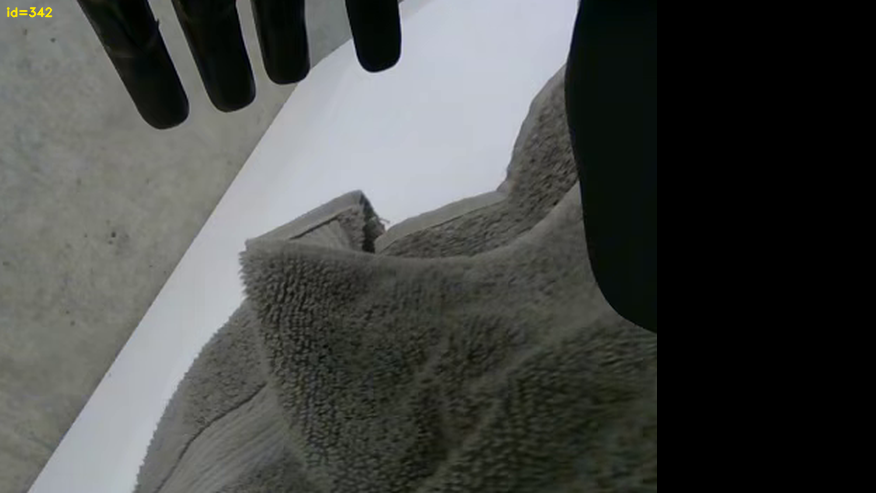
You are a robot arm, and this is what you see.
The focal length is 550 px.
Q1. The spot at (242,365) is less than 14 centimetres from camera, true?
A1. nope

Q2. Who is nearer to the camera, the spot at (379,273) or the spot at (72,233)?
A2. the spot at (379,273)

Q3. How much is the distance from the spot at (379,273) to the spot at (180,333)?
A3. 33.6 centimetres

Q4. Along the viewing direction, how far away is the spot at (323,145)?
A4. 55.3 centimetres

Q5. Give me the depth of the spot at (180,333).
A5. 50.4 centimetres

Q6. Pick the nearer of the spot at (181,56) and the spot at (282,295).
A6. the spot at (282,295)

